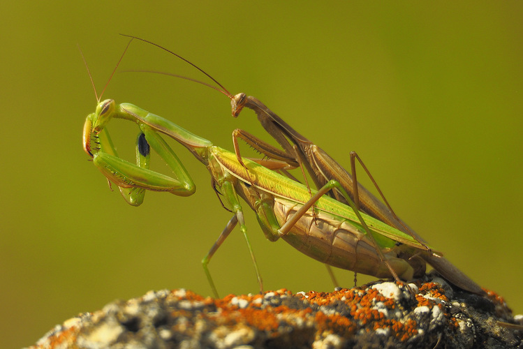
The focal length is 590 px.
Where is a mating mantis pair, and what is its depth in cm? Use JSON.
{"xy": [274, 192], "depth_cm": 11.6}
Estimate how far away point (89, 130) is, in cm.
11.2
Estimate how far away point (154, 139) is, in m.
0.12
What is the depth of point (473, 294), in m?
0.11
